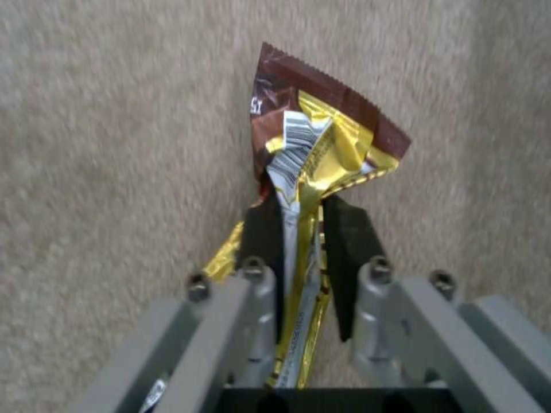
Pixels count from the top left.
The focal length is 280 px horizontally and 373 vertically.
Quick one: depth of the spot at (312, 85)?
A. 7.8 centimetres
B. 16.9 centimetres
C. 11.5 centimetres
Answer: C
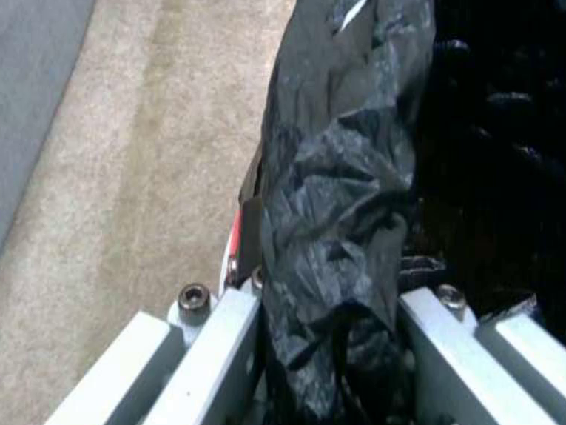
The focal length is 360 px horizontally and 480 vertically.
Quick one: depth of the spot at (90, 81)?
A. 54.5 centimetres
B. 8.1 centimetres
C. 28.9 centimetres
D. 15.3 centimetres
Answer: A
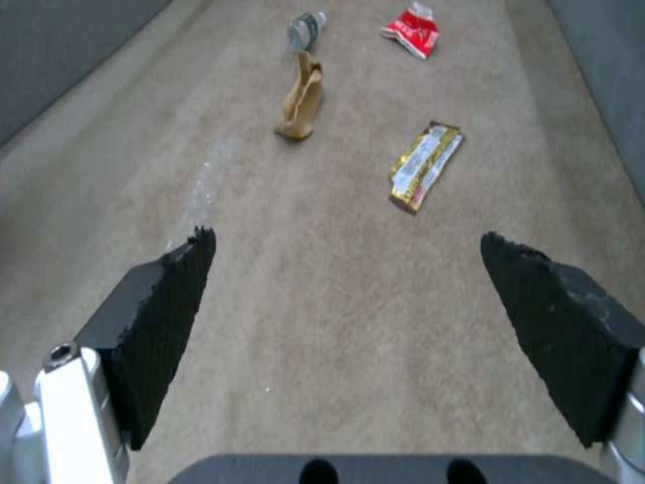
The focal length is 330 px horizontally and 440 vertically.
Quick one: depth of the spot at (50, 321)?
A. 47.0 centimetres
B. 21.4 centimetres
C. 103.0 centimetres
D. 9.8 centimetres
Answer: A
